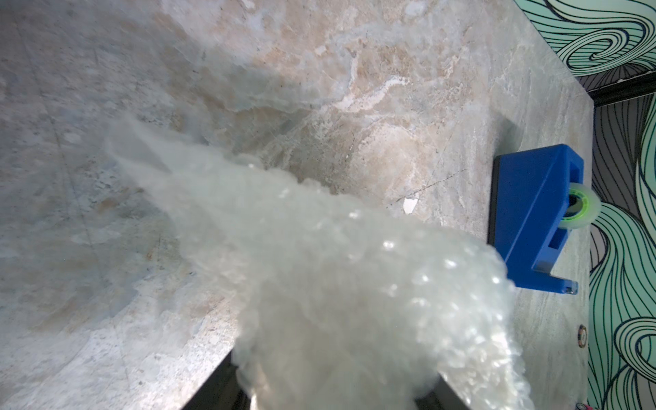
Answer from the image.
Work out how far the blue tape dispenser at (532,220) is from the camera's viewpoint. Give it in cm. Round it. Use a full sentence.
The blue tape dispenser at (532,220) has a depth from the camera of 26 cm.

Work out how far the spot at (149,382) is from the camera's viewpoint. Give it in cm. Round it. Use a full sentence.
The spot at (149,382) has a depth from the camera of 12 cm.

Work out how far the spot at (138,146) is from the camera's viewpoint. Give it in cm. Round it. Use a full sentence.
The spot at (138,146) has a depth from the camera of 12 cm.

Work out how far the spot at (573,217) is from the camera's viewpoint. Give it in cm. Round it. Use a full sentence.
The spot at (573,217) has a depth from the camera of 25 cm.

